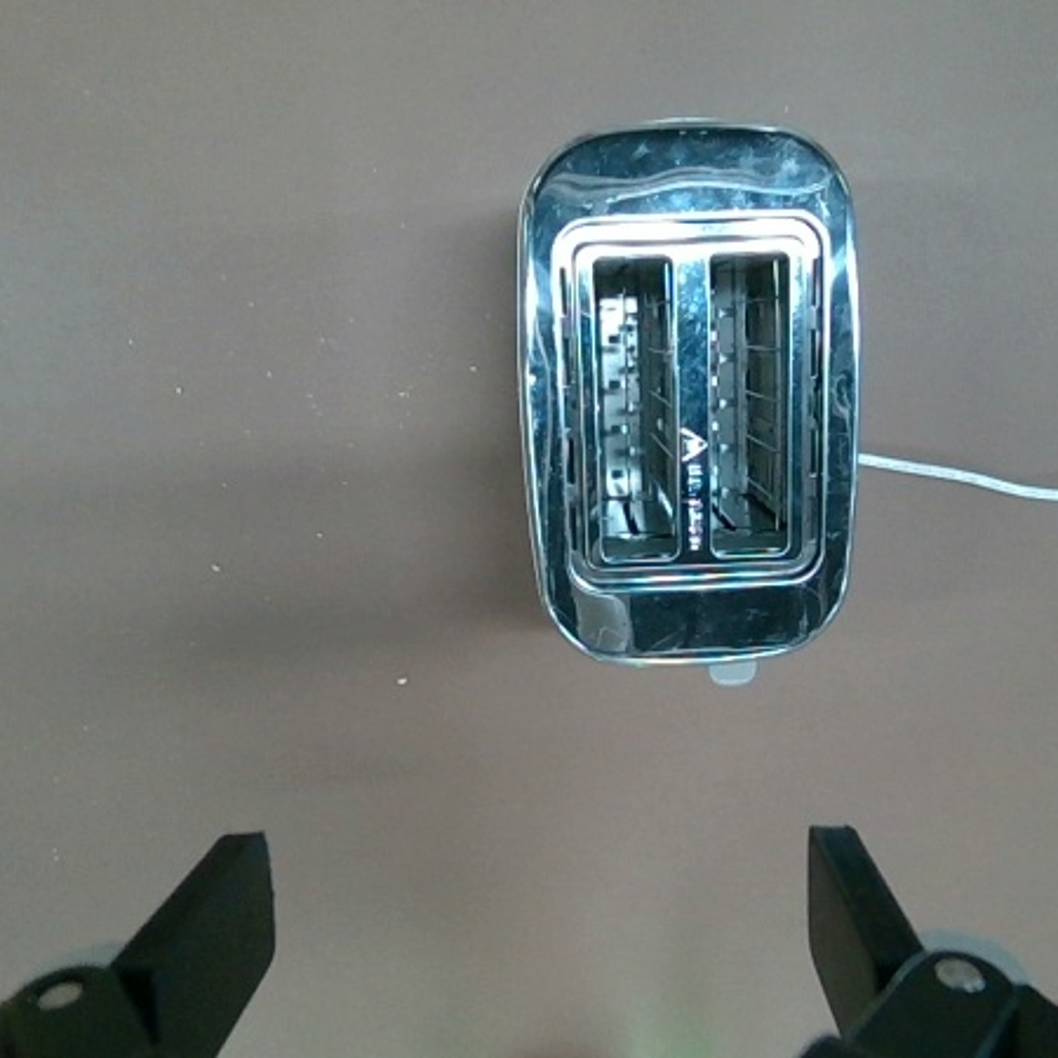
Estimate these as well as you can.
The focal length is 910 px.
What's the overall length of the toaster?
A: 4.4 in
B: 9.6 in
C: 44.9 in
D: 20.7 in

B: 9.6 in

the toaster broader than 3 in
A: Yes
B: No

A: Yes

